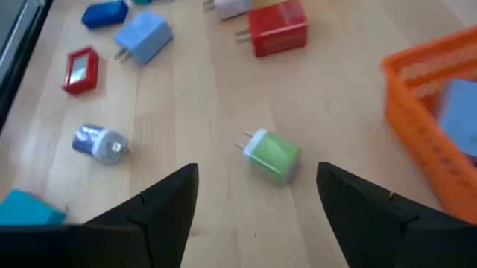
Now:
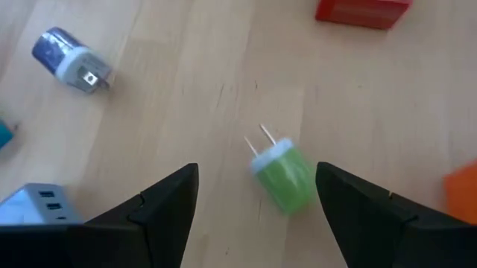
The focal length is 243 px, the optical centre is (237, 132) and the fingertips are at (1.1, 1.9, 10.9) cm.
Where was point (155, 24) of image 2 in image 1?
[150, 101]
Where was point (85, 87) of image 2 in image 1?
[113, 156]
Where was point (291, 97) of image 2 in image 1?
[258, 108]
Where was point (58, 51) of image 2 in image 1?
[90, 137]
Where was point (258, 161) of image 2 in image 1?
[247, 151]
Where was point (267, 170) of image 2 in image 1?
[254, 154]
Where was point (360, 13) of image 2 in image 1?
[281, 42]
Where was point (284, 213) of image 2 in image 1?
[283, 185]
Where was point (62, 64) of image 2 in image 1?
[95, 143]
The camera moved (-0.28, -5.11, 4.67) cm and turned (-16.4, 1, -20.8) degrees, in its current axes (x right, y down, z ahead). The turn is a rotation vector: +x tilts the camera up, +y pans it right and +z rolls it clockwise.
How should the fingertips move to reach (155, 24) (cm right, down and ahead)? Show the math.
Same point in image 1: (150, 101)
Lens distortion: small
Without the rotation = (150, 101) rotated by (16.4, -1, 20.8) degrees = (168, -8)
Disparity in y = -8 - 24 = -32 px
Pixels from centre = -8 - 132 = -140 px
Depth = (focal length · move down - pixels from centre · move ahead) / disparity = (243 · (-5.11) - (-140) · 4.67) / (-32) = (-1241.73 - (-653.8)) / (-32) = -587.93 / (-32) = 18.4 cm
Right of the camera ≈ -6.2 cm
Down from the camera ≈ -8.3 cm
From the fingertips = (right, down, depth) - fingertips = (-6.2, -8.3, 18.4) - (1.1, 1.9, 10.9) = (-7.3, -10.2, 7.5) cm
Would the fingertips close on that exact spot? no
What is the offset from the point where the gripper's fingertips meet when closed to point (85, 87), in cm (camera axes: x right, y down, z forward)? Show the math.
Same point in image 1: (113, 156)
Lens distortion: small
Without the rotation = (113, 156) rotated by (16.4, -1, 20.8) degrees = (115, 38)
Disparity in y = 38 - 87 = -49 px
Pixels from centre = 38 - 132 = -94 px
Depth = (focal length · move down - pixels from centre · move ahead) / disparity = (243 · (-5.11) - (-94) · 4.67) / (-49) = (-1241.73 - (-438.98)) / (-49) = -802.75 / (-49) = 16.4 cm
Right of the camera = (x - centre x) · depth / focal length = (85 - 237) · 16.4 / 243 = -10.3 cm
Down from the camera = (y - centre y) · depth / focal length = (87 - 132) · 16.4 / 243 = -3.0 cm
From the fingertips = (right, down, depth) - fingertips = (-10.3, -3.0, 16.4) - (1.1, 1.9, 10.9) = (-11.4, -4.9, 5.5) cm
Would the fingertips close on that exact spot? no
